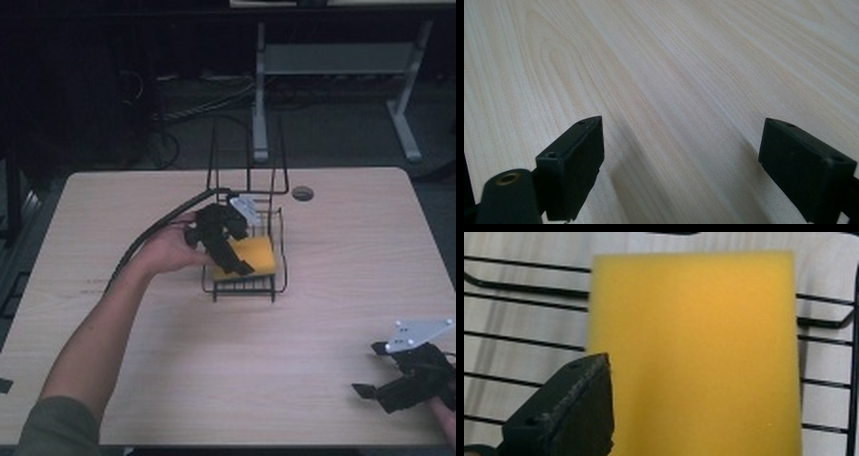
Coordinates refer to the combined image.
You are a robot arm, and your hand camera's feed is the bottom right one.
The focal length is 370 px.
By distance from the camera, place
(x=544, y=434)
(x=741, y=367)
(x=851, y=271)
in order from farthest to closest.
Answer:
(x=851, y=271), (x=741, y=367), (x=544, y=434)

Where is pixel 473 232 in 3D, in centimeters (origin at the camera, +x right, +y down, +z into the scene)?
(-10.2, -6.1, 22.1)

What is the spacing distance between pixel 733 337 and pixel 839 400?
86 millimetres

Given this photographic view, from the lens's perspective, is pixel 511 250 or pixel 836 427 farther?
pixel 511 250

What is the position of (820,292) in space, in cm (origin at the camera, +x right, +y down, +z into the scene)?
(8.1, -2.6, 18.1)

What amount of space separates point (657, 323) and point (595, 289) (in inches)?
0.97

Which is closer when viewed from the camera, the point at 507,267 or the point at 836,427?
the point at 836,427

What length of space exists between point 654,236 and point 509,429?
6.15 inches

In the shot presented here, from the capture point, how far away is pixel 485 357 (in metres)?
0.202

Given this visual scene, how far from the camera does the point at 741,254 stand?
0.401ft

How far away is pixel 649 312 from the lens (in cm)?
12.3

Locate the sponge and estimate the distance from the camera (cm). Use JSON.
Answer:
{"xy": [694, 405], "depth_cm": 11.4}

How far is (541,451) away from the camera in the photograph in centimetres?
6.6

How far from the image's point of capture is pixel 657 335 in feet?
0.397

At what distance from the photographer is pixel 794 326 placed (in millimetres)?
114

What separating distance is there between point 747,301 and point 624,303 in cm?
4.0

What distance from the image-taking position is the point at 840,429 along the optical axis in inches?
5.97

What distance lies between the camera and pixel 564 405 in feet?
0.239
